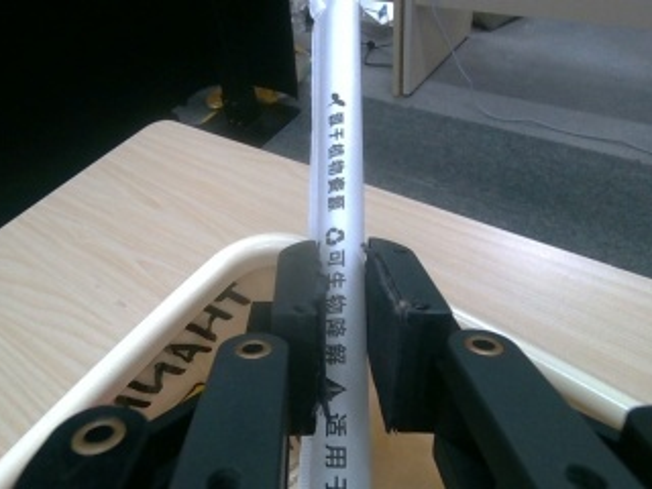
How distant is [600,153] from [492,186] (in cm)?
33.0

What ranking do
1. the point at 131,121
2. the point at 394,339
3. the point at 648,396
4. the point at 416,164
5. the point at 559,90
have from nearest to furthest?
the point at 394,339 < the point at 648,396 < the point at 131,121 < the point at 416,164 < the point at 559,90

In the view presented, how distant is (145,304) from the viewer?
328 millimetres

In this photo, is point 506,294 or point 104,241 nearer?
point 506,294

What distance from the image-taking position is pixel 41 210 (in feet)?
1.364

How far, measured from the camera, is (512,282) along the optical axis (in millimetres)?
311

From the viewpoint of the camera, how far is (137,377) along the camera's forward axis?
13.6cm

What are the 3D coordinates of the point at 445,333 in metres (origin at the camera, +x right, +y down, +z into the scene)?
(0.020, 0.015, 0.075)

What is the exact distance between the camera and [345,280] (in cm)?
9.5

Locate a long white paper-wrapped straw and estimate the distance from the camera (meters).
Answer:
[337,133], 0.122 meters

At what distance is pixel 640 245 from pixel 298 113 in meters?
1.072

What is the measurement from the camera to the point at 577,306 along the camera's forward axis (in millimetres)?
294

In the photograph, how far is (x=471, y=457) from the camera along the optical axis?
0.065m

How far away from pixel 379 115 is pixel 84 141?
93.3cm

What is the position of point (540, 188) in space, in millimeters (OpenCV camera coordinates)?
(576, -151, 1223)

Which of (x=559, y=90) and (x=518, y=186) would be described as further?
(x=559, y=90)

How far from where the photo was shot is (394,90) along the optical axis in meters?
1.573

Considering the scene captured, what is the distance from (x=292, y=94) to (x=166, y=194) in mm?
1302
